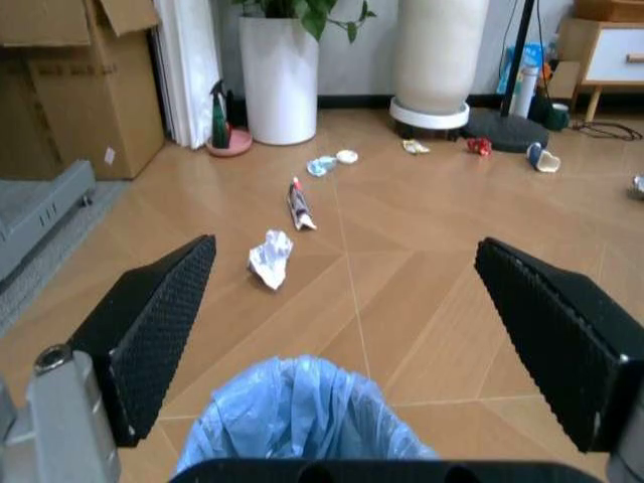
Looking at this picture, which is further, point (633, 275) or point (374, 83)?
point (374, 83)

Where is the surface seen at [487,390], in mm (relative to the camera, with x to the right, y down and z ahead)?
(334, 219, 643)

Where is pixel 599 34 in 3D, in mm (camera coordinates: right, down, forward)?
(1416, -793, 1638)

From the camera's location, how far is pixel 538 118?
5.913 feet

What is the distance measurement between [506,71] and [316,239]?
5.292ft

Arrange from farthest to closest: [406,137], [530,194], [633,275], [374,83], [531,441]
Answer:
1. [374,83]
2. [406,137]
3. [530,194]
4. [633,275]
5. [531,441]

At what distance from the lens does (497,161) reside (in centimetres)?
144.6

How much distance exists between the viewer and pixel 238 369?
0.674 m

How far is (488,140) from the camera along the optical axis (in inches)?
60.13

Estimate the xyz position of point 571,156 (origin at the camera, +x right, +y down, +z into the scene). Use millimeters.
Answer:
(1161, -302, 1489)

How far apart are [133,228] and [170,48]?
665 millimetres

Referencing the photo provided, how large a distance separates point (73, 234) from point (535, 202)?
61.95 inches

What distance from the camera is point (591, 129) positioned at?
174.6 cm

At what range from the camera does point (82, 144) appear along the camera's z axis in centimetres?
120.8

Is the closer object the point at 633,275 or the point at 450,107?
the point at 633,275

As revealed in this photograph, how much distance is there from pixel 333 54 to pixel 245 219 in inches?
46.71

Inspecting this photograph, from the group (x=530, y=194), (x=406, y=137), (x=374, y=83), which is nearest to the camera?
(x=530, y=194)

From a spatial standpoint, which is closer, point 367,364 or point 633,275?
point 367,364

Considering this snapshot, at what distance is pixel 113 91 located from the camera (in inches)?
45.56

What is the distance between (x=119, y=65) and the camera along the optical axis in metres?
1.189

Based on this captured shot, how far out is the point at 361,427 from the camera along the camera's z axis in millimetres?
344

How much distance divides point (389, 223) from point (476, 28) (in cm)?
86.5

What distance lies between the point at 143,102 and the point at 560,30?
88.58 inches
